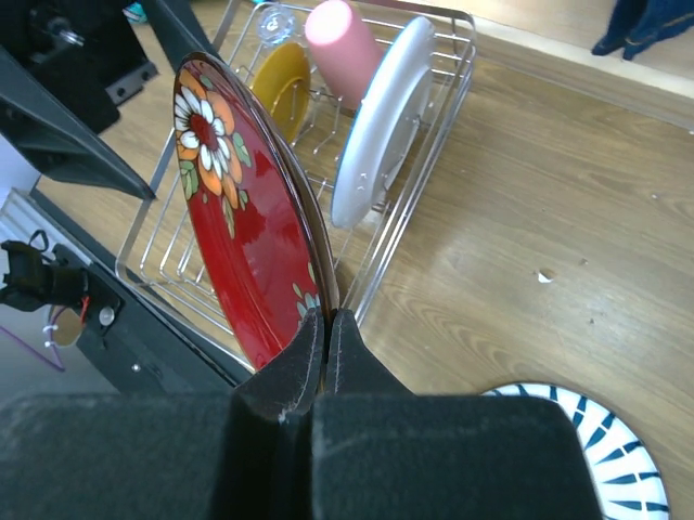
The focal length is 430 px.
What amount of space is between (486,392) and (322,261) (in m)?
0.369

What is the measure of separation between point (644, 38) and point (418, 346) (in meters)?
0.337

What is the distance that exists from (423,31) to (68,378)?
28.27 inches

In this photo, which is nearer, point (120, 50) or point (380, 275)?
point (120, 50)

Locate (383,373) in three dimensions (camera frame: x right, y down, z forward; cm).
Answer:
(0.7, 2.3, 9.0)

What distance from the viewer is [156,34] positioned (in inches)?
10.09

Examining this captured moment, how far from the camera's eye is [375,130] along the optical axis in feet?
1.055

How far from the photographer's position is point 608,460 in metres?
0.389

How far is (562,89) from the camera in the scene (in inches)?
18.14

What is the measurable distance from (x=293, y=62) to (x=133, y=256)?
1.326 feet

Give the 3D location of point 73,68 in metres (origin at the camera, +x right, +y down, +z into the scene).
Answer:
(-0.156, -0.109, 0.238)

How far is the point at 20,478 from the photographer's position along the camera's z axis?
0.031 m

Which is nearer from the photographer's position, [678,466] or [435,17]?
[678,466]

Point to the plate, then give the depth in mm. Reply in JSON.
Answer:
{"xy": [239, 238], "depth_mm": 219}

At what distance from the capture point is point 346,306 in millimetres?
518

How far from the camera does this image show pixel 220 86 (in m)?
0.163

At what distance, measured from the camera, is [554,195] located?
44.8 centimetres

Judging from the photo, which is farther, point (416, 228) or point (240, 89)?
point (416, 228)
